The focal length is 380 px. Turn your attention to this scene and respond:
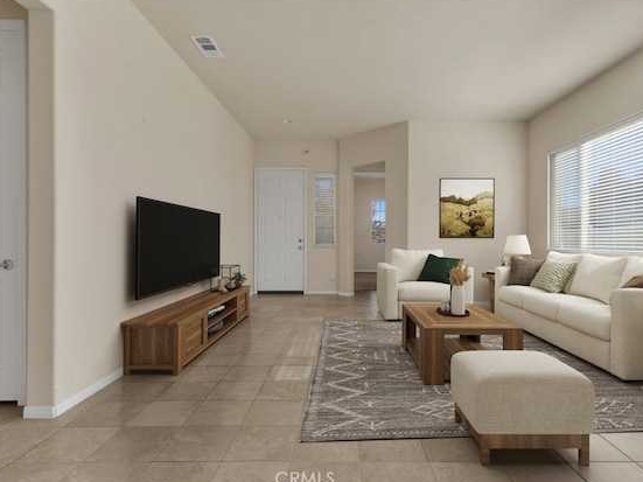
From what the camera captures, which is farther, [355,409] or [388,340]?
[388,340]

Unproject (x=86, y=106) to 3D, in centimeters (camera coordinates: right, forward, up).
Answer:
(-152, 252, 87)

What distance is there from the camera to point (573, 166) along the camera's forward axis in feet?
15.5

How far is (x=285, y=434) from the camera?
6.49 feet

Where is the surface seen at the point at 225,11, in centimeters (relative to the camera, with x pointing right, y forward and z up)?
(-76, 304, 184)

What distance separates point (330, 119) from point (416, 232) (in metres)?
2.20

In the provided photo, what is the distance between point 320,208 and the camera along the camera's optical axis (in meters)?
7.11

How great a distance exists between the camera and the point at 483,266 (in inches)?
229

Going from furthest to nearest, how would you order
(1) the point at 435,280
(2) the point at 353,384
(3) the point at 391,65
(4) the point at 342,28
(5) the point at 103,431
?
1. (1) the point at 435,280
2. (3) the point at 391,65
3. (4) the point at 342,28
4. (2) the point at 353,384
5. (5) the point at 103,431

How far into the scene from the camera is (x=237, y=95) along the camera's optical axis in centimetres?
487

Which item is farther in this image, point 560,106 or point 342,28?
point 560,106

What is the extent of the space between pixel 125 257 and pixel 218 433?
166 centimetres

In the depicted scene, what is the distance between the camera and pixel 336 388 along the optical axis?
8.49ft

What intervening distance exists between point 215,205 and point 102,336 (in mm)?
2558

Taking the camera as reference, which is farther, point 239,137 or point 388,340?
point 239,137

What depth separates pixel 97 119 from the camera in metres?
2.62

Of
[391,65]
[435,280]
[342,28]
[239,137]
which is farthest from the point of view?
[239,137]

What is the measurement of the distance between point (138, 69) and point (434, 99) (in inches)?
138

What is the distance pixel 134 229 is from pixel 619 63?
4.96 metres

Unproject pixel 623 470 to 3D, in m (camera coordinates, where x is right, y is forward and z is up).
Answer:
(1.33, 1.60, -1.01)

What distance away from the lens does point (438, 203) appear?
5815 millimetres

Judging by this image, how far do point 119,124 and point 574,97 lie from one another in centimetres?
505

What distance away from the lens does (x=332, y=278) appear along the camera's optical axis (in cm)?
711
